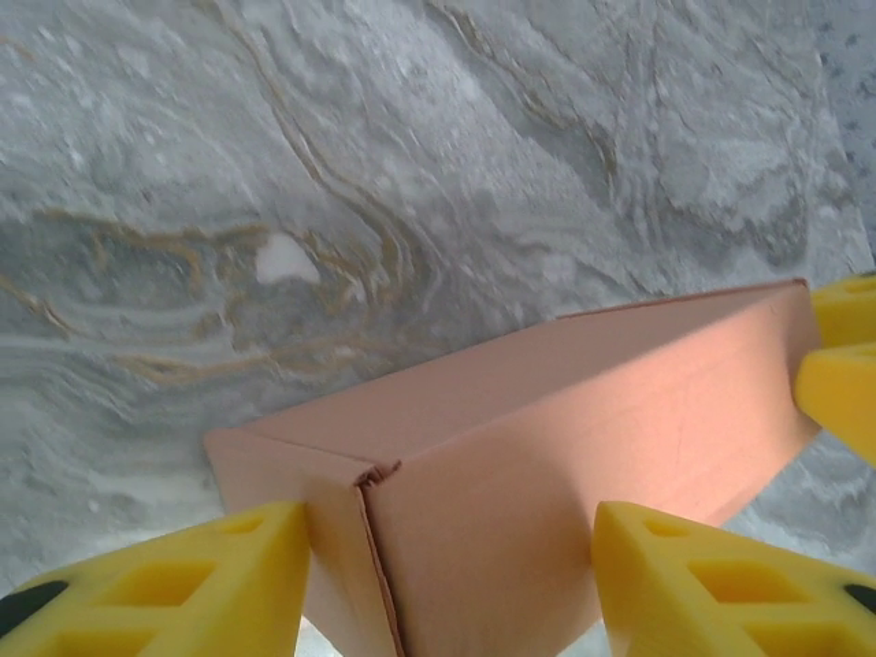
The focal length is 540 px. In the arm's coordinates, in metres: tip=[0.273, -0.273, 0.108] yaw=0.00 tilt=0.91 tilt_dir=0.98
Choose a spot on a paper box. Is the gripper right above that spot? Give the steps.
Paper box: at (575, 424)
Where the gripper would land: (452, 531)
Gap right in the picture ≈ 0.017 m
Gap up in the picture ≈ 0.018 m
Picture right, in the arm's axes = (cos(yaw), sin(yaw)) = (cos(0.00), sin(0.00)) = (1.000, 0.000)
Picture up, in the arm's axes = (-sin(yaw), cos(yaw)) = (0.000, 1.000)
Move = gap right × picture right + gap up × picture up = 0.017 × (1.000, 0.000) + 0.018 × (0.000, 1.000) = (0.017, 0.018) m
Goal = tip + move = (0.273, -0.273) + (0.017, 0.018) = (0.290, -0.255) m
Distance to move = √(0.017² + 0.018²) = 0.025 m
Lined up (within 0.02 m)? 0.025 ≥ 0.02, so no
